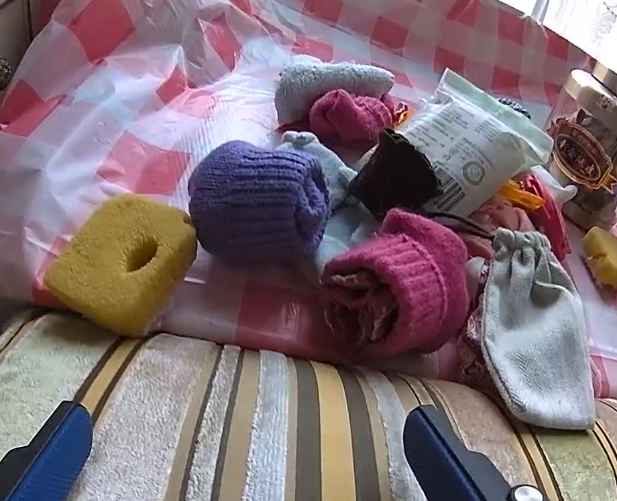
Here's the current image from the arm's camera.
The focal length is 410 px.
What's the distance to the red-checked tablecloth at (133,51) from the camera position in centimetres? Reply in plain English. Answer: It's roughly 31.6 cm from the lens.
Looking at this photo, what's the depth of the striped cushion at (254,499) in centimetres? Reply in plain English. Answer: Roughly 9.9 cm.
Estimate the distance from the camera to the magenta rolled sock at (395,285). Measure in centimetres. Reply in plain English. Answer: The camera is 16.8 cm from the magenta rolled sock at (395,285).
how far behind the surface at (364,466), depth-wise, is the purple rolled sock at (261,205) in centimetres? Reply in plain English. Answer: About 7.6 cm further away.
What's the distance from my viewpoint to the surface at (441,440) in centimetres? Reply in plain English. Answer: It's about 9.3 cm away.
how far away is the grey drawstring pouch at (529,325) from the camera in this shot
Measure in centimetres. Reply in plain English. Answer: Its depth is about 19.7 cm.
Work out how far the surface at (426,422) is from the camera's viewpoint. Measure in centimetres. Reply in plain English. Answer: Depth: 10.1 cm.
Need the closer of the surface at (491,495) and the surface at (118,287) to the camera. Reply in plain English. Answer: Looks like the surface at (491,495).
